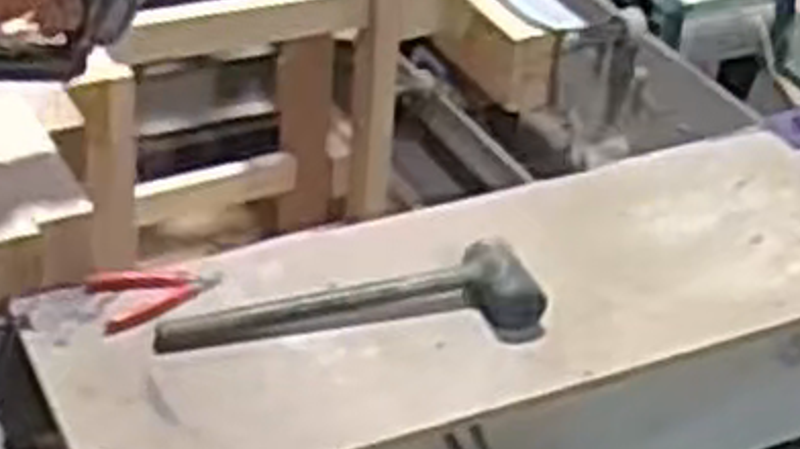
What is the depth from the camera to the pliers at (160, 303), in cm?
132.7
